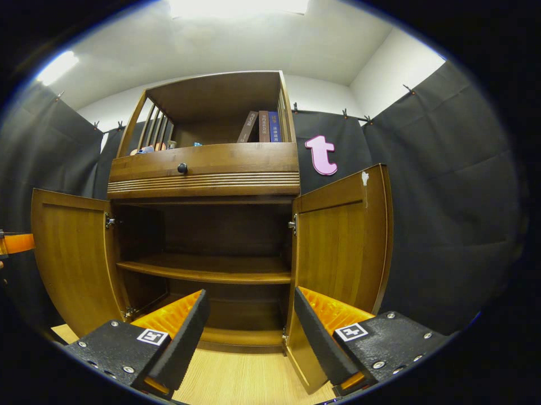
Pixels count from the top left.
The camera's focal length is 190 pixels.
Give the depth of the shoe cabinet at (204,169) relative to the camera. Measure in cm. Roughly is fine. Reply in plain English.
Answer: The depth is 43 cm.
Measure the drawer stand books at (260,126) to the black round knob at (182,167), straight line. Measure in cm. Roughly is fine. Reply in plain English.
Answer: It comes to 45 cm.
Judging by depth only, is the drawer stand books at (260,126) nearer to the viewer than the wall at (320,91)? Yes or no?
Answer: Yes.
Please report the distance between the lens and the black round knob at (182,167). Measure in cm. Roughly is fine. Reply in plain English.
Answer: It's roughly 40 cm from the lens.
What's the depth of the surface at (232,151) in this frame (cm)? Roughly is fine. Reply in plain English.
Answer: 44 cm or so.
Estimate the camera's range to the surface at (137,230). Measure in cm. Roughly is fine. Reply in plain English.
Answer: It's 56 cm away.
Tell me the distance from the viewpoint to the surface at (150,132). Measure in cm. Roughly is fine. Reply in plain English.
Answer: Close to 65 cm.
